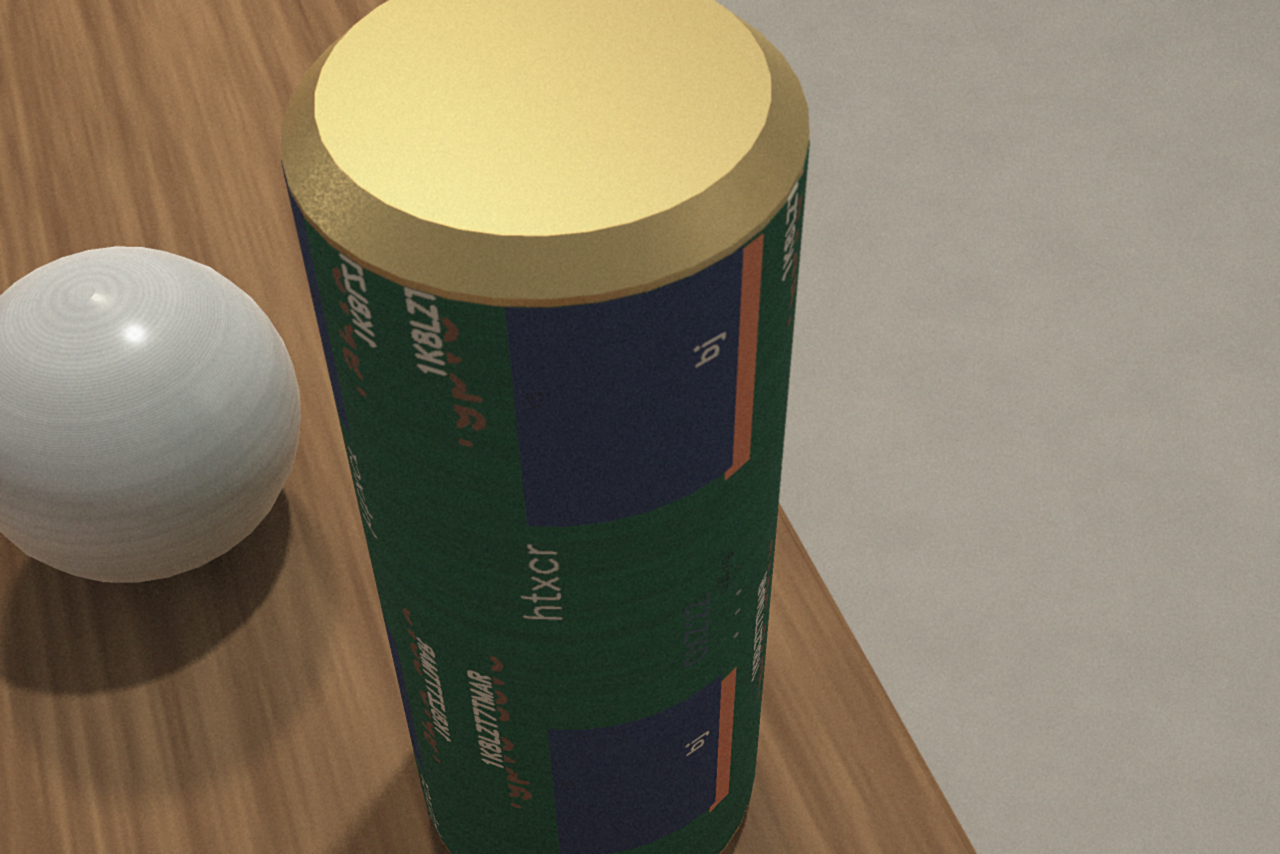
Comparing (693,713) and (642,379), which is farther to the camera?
(693,713)

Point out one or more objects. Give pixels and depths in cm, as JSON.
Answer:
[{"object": "can", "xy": [562, 395], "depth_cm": 15.3}]

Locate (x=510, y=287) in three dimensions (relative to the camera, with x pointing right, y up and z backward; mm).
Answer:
(-12, 13, -144)

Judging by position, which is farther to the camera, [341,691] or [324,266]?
[341,691]

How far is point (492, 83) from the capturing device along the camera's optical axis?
0.158 m

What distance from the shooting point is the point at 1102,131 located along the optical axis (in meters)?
1.328

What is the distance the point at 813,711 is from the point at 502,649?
93 mm

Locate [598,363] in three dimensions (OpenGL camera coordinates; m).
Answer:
(-0.004, 0.006, -0.150)

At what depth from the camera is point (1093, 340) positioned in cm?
116.6

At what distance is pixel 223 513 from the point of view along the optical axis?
0.850 feet

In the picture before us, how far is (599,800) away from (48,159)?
22.7cm

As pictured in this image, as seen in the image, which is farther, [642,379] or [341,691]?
[341,691]

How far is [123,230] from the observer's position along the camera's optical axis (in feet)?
1.138

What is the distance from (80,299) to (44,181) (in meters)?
0.123

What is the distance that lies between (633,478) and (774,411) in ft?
0.070

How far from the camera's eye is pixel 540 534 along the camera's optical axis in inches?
6.65

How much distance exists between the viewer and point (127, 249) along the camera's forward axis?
0.265 m

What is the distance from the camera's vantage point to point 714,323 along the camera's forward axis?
0.154 metres
